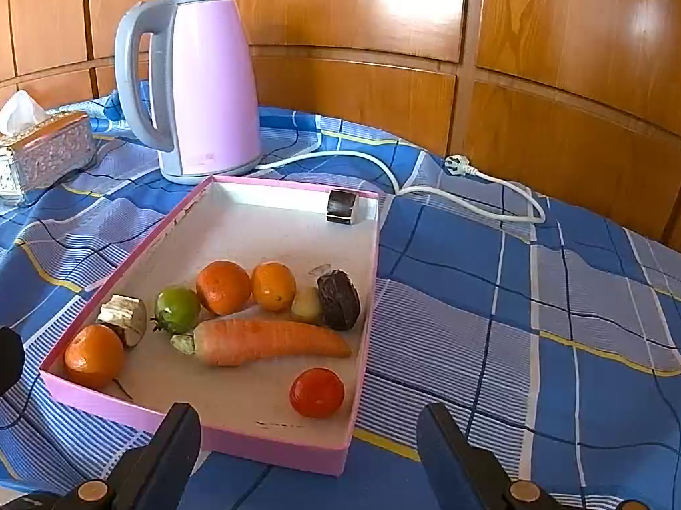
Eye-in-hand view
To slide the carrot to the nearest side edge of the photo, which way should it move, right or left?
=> Left
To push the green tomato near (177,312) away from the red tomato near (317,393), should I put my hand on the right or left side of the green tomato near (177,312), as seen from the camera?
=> Right
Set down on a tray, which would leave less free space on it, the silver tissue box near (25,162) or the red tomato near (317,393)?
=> The silver tissue box
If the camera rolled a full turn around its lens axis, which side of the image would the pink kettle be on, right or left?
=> Left
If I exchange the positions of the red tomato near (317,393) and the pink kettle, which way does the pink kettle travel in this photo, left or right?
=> Right
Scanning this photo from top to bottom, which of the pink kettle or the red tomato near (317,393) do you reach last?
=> The red tomato
